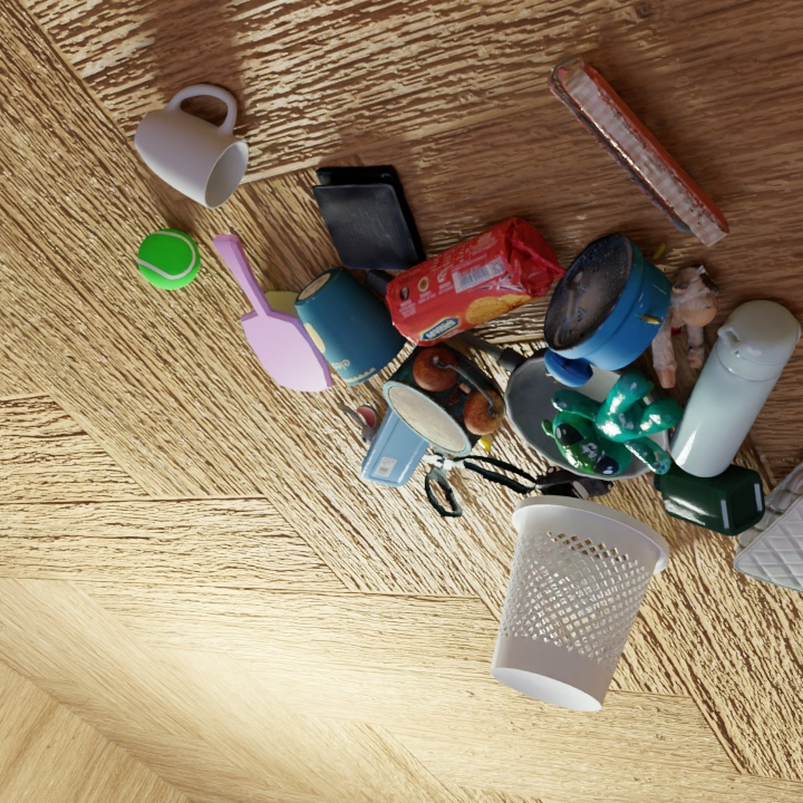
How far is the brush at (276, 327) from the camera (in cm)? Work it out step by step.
Edges: (214, 236), (314, 392)
Real size parallel to the image plane ≈ 20.3 cm
Size in pixels = √((314 - 214)² + (392 - 236)²) = 185 px
Focal length ≈ 1020 px
Distance from the camera = focal length × real size / size in pixels = 1020 × 20.3 / 185 = 111.9 cm
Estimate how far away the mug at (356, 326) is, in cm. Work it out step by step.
Edges: (317, 277), (382, 370)
Real size parallel to the image plane ≈ 12.0 cm
Size in pixels = √((382 - 317)² + (370 - 277)²) = 113 px
Distance from the camera = focal length × real size / size in pixels = 1020 × 12.0 / 113 = 108.3 cm
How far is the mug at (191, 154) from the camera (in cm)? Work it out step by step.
Edges: (147, 114), (233, 193)
Real size parallel to the image plane ≈ 10.9 cm
Size in pixels = √((233 - 147)² + (193 - 114)²) = 117 px
Distance from the camera = focal length × real size / size in pixels = 1020 × 10.9 / 117 = 95.0 cm
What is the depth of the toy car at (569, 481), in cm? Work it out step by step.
Edges: (535, 480), (611, 487)
Real size parallel to the image plane ≈ 8.9 cm
Size in pixels = √((611 - 535)² + (487 - 480)²) = 76 px
Distance from the camera = focal length × real size / size in pixels = 1020 × 8.9 / 76 = 119.4 cm
